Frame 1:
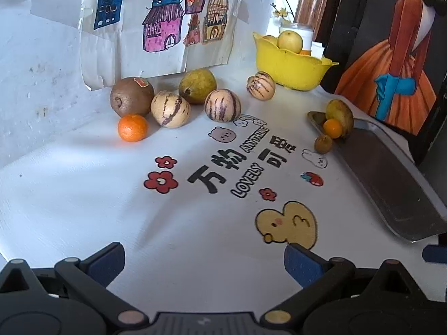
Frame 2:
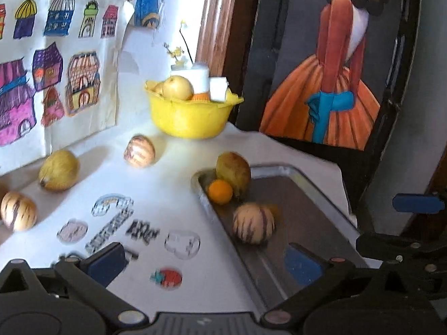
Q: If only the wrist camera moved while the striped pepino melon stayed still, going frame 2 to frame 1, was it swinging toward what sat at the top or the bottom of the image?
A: the bottom
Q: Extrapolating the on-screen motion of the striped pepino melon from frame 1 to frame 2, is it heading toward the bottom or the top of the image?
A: the bottom
